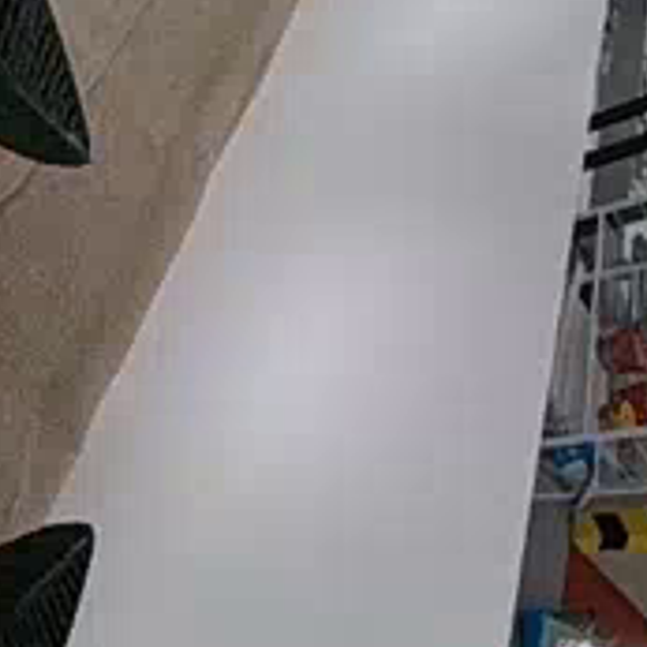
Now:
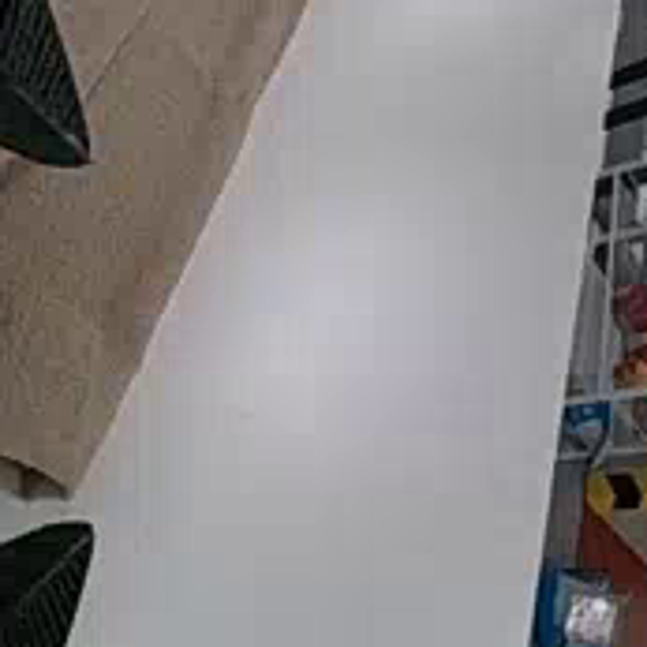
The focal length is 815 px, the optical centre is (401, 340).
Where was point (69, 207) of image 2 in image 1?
[8, 287]
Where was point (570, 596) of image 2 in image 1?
[555, 639]
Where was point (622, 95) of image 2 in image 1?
[607, 135]
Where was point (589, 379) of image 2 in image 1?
[574, 420]
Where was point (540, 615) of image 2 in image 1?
out of view
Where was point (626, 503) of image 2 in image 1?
[612, 543]
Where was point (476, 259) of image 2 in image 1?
[448, 319]
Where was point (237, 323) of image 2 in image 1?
[191, 397]
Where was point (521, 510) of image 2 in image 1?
[493, 577]
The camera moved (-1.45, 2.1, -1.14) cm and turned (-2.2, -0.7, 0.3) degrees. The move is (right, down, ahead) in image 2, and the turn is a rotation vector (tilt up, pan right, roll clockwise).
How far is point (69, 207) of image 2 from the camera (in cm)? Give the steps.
In image 1: (8, 287)
Lens distortion: small
Without the rotation = (8, 287) rotated by (2.2, 0.7, -0.3) degrees = (19, 258)
Shift in y = 258 - 207 = 51 px
Pixels from centre = 258 - 340 = -82 px
Depth = (focal length · move down - pixels from centre · move ahead) / shift = (815 · 2.1 - (-82) · (-1.14)) / 51 = (1711.5 - 93.48) / 51 = 1618.02 / 51 = 31.7 cm
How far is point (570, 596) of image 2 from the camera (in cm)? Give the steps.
In image 1: (555, 639)
Lens distortion: small
Without the rotation = (555, 639) rotated by (2.2, 0.7, -0.3) degrees = (565, 604)
Shift in y = 604 - 596 = 8 px, too small to triangulate
Depth ≈ 212.5 cm
